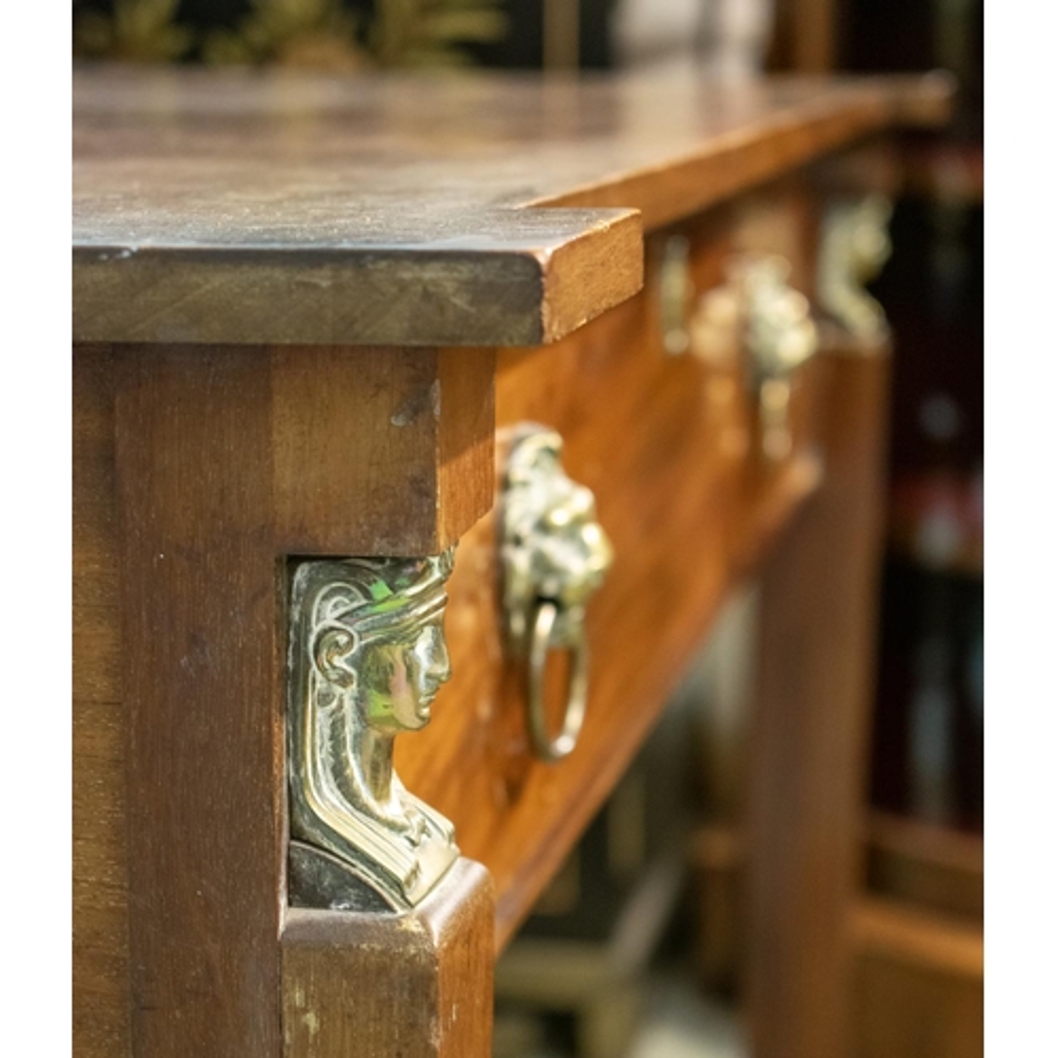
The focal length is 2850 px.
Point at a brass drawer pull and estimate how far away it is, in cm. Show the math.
Pixel: (546, 576)
Endpoints: (534, 424), (559, 758)
Size in pixels = sqrt((559 - 534)^2 + (758 - 424)^2) = 335 px
Real size ≈ 9.6 cm
Depth = focal length * real size / size in pixels = 2850 * 9.6 / 335 = 81.7 cm
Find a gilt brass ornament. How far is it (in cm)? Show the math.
Pixel: (360, 724)
Endpoints: (356, 906), (369, 559)
Size in pixels = sqrt((369 - 356)^2 + (906 - 559)^2) = 347 px
Real size ≈ 8.1 cm
Depth = focal length * real size / size in pixels = 2850 * 8.1 / 347 = 66.5 cm
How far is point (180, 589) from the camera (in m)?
0.655
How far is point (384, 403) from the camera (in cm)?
63.7
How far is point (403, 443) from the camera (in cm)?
63.8
